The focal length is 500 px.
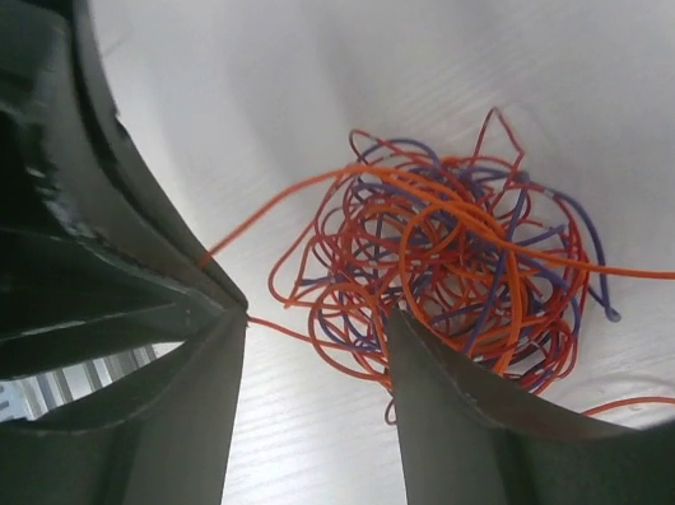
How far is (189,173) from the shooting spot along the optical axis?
0.256 meters

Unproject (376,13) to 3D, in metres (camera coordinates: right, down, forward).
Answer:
(0.016, -0.101, 0.212)

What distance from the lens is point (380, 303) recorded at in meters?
0.205

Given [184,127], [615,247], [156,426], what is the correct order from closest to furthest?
[156,426] → [615,247] → [184,127]

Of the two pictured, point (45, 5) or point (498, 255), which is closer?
point (45, 5)

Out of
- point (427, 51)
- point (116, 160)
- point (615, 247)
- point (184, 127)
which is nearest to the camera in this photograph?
point (116, 160)

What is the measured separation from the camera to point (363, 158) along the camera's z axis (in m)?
0.218

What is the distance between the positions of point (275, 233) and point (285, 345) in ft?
0.180

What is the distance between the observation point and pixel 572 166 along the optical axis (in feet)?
0.618

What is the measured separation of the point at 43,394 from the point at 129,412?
299mm

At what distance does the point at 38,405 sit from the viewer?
31.7 centimetres

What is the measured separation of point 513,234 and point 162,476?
16.3 centimetres

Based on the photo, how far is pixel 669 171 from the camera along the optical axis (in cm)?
17.7

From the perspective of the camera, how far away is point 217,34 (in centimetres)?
24.3

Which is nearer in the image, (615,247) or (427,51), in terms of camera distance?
(615,247)

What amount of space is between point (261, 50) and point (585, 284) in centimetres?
17.3

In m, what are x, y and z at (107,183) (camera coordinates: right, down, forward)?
(-0.047, -0.014, 0.100)

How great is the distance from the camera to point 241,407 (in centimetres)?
25.5

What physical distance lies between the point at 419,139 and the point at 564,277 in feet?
0.260

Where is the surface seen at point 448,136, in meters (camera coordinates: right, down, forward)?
(0.045, -0.047, 0.204)

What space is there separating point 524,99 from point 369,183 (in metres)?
0.066

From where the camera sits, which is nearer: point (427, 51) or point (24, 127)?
point (24, 127)

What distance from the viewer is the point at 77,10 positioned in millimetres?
77
